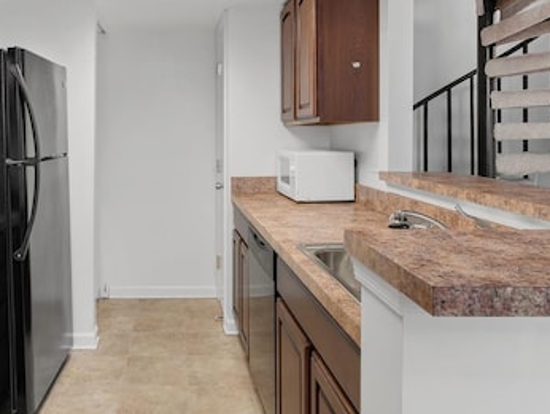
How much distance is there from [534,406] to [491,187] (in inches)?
57.4

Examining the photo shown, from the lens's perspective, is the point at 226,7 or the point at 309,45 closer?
the point at 309,45

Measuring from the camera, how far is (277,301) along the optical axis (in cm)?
236

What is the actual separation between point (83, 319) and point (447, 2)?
3284 millimetres

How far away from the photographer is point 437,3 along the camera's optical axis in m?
4.04

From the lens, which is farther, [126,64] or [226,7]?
[126,64]

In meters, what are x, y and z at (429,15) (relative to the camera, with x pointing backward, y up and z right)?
(-4.03, 1.35, 1.07)

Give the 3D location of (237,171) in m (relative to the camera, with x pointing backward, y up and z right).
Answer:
(-3.83, 0.25, -0.26)

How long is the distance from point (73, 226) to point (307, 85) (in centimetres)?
167

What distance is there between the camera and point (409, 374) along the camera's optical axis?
803 mm

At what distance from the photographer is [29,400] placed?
257 cm

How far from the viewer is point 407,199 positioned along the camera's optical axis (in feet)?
9.18

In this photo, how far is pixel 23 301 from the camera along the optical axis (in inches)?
99.1

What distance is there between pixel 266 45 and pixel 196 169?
1.25 meters

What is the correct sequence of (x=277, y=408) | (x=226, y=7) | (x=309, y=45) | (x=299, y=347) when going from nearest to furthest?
1. (x=299, y=347)
2. (x=277, y=408)
3. (x=309, y=45)
4. (x=226, y=7)

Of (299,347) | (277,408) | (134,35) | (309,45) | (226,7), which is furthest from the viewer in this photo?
(134,35)

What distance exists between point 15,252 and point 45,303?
447mm

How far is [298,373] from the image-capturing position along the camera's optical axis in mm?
1966

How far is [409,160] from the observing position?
3.06 m

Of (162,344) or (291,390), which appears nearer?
(291,390)

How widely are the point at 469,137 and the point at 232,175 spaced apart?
164 centimetres

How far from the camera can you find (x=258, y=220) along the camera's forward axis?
2.77 metres

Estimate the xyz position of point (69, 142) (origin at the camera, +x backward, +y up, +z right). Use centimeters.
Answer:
(-333, 40, -128)
